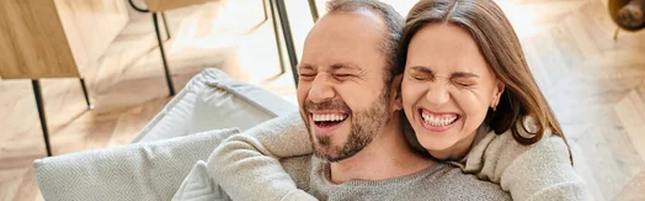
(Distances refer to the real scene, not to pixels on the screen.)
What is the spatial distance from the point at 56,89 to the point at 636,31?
2.24 meters

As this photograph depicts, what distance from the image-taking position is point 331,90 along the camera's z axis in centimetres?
97

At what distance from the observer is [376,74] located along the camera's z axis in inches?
38.3

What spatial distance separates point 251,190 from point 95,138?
1428 millimetres

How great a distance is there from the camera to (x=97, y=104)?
254 cm

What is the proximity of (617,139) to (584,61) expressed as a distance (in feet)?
1.64

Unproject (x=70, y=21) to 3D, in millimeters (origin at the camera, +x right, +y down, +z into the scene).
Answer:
(-779, -244, 2052)

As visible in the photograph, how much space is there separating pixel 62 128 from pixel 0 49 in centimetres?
43

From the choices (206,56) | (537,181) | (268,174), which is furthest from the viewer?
(206,56)

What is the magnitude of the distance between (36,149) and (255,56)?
899 millimetres

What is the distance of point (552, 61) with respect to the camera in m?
2.42

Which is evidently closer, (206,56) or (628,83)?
(628,83)

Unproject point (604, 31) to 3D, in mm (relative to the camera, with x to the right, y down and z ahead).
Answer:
(1108, -270, 2583)

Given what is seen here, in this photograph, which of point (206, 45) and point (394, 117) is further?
point (206, 45)

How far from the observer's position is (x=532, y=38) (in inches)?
102

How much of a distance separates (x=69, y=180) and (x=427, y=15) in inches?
27.8

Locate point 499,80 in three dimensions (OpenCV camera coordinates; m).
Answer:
(0.25, -0.03, 0.92)

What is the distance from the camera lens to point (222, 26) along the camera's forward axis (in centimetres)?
302

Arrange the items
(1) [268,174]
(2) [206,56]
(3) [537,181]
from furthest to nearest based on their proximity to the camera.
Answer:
1. (2) [206,56]
2. (1) [268,174]
3. (3) [537,181]

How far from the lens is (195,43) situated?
289cm

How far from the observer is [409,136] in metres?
1.09

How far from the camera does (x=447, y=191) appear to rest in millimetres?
988
